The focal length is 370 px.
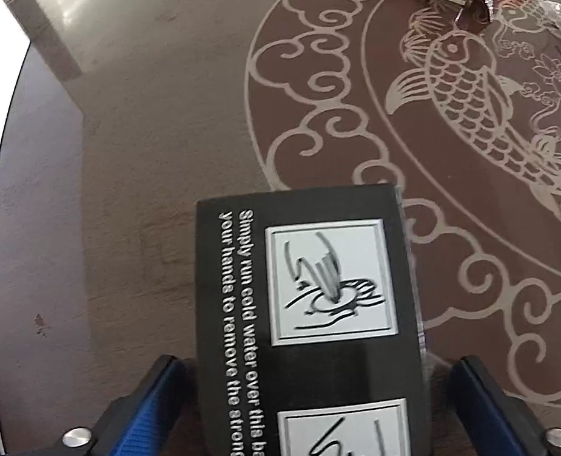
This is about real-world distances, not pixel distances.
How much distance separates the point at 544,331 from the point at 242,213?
0.383ft

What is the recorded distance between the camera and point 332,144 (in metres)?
0.149

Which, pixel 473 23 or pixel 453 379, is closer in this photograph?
pixel 453 379

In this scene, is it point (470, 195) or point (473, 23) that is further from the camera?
point (473, 23)

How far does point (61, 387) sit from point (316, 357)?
108 mm

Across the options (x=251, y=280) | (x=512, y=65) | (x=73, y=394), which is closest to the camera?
(x=251, y=280)

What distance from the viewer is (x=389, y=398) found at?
82 mm

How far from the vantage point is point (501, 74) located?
6.23 inches

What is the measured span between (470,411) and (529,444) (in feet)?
0.098

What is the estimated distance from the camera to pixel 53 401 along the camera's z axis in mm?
120

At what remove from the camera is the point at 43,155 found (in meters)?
0.168

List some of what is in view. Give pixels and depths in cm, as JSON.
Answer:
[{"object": "black box", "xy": [319, 373], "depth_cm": 8.6}]

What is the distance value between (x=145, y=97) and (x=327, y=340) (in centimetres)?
14.8

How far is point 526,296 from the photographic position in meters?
0.117

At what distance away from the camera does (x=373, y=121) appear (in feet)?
0.497

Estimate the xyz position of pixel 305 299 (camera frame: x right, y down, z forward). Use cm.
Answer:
(0.6, 1.8, 9.3)

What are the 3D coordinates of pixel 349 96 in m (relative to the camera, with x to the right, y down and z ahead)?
(0.030, -0.059, 0.158)

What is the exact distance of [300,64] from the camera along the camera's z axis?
0.168 metres
